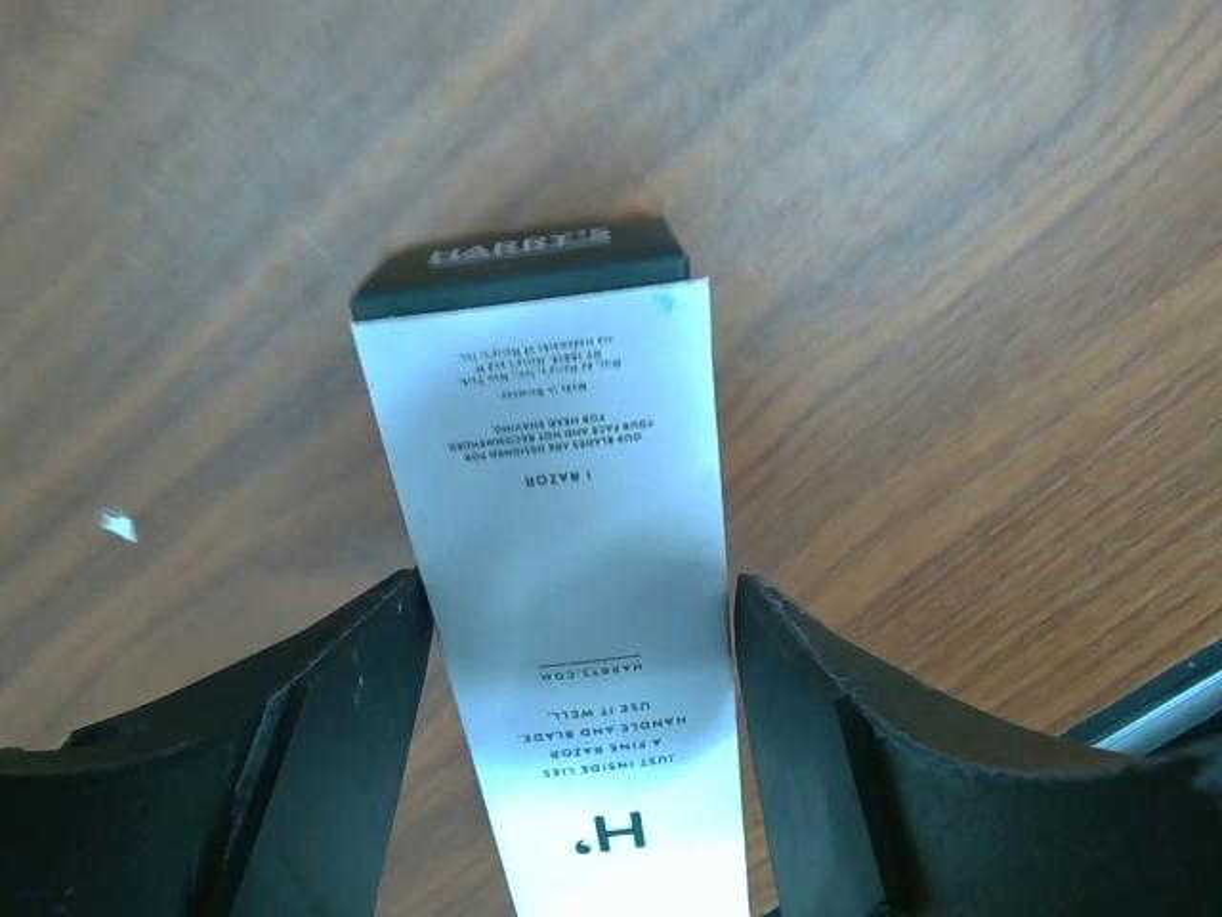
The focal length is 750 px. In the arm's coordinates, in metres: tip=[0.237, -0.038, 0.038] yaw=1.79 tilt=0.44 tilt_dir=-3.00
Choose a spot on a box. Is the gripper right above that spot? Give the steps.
Box: at (537, 363)
Where the gripper would land: (582, 587)
Gap right in the picture ≈ -0.006 m
Gap up in the picture ≈ 0.050 m
Picture right, in the arm's axes = (cos(yaw), sin(yaw)) = (cos(1.79), sin(1.79)) = (-0.217, 0.976)
Picture up, in the arm's axes = (-sin(yaw), cos(yaw)) = (-0.976, -0.217)
Move = gap right × picture right + gap up × picture up = -0.006 × (-0.217, 0.976) + 0.050 × (-0.976, -0.217) = (-0.047, -0.017) m
New position = tip + move = (0.237, -0.038) + (-0.047, -0.017) = (0.190, -0.055) m
Distance to move = √((-0.047)² + (-0.017)²) = 0.050 m
Lined up (within 0.02 m)? 0.050 ≥ 0.02, so no
